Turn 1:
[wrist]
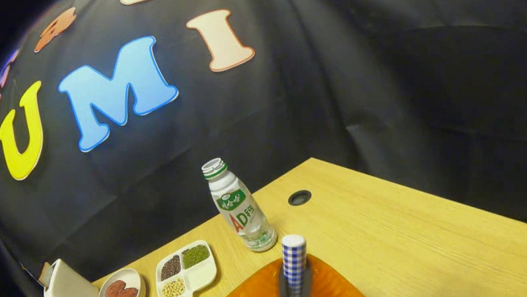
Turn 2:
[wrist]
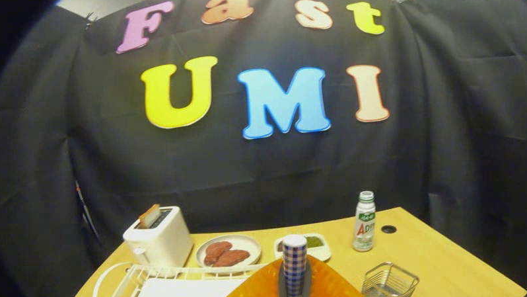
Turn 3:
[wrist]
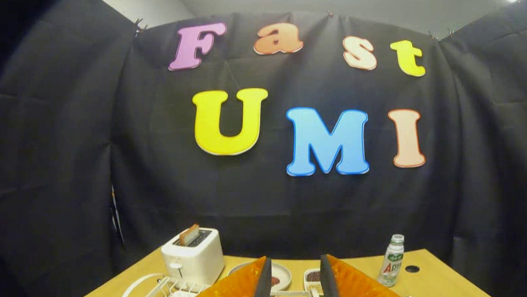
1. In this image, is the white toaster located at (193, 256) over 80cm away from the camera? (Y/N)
N
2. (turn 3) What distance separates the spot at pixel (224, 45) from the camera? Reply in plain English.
From where the picture was taken, the spot at pixel (224, 45) is about 94.8cm away.
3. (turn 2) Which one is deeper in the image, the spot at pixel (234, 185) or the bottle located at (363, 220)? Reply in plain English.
Between the bottle located at (363, 220) and the spot at pixel (234, 185), the object deeper in the scene is the spot at pixel (234, 185).
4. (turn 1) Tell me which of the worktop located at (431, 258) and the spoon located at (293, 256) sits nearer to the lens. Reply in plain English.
In the comparison between the worktop located at (431, 258) and the spoon located at (293, 256), the closer to the camera is the spoon.
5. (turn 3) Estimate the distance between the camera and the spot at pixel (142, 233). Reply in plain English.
As far as I can tell, the spot at pixel (142, 233) is 84.7cm from the camera.
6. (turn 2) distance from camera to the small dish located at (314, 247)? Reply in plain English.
In camera coordinates, the small dish located at (314, 247) has a depth of 53.6cm.
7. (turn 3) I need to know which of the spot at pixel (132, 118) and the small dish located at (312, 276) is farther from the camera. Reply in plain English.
Of the pair the spot at pixel (132, 118) and the small dish located at (312, 276), the one farther out is the spot at pixel (132, 118).
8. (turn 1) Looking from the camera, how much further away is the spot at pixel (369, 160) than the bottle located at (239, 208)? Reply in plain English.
Subtracting the depth of the bottle located at (239, 208) from that of the spot at pixel (369, 160) gives 44.6cm.
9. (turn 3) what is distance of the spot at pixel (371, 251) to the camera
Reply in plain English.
The spot at pixel (371, 251) is at a depth of 75.7cm.
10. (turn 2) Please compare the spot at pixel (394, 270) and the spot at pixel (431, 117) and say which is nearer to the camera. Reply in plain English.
Of the spot at pixel (394, 270) and the spot at pixel (431, 117), nearest the camera position is the spot at pixel (394, 270).
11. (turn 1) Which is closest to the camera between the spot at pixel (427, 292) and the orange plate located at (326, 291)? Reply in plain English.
The spot at pixel (427, 292) and the orange plate located at (326, 291) differ in depth, and the closer of them is the orange plate located at (326, 291).
